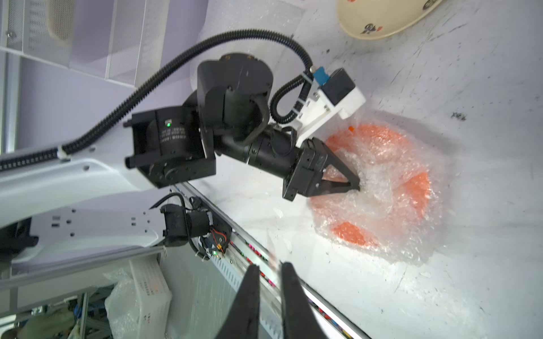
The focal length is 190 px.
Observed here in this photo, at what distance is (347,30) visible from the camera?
283 mm

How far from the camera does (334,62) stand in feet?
1.029

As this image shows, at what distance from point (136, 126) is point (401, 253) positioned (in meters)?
0.346

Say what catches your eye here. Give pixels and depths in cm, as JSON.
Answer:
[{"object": "white crate", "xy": [147, 293], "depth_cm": 64.0}]

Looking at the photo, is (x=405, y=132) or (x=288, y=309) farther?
(x=405, y=132)

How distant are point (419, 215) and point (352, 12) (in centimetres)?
28.5

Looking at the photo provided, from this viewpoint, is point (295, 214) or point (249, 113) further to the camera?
point (295, 214)

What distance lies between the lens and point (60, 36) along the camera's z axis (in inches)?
14.91

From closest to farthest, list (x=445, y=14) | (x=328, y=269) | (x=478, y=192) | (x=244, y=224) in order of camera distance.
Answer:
1. (x=478, y=192)
2. (x=445, y=14)
3. (x=328, y=269)
4. (x=244, y=224)

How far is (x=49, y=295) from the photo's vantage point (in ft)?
2.202

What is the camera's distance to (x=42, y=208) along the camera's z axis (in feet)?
0.662

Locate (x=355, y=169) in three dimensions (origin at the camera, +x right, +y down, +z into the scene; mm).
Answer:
(126, 3, 276)

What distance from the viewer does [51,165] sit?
0.599ft

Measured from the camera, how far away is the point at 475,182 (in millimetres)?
197

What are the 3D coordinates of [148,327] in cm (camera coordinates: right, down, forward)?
(-38.7, 48.5, 61.4)

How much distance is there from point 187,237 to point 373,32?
51.7cm

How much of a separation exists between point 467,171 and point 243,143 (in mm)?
243

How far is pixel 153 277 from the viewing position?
709 mm
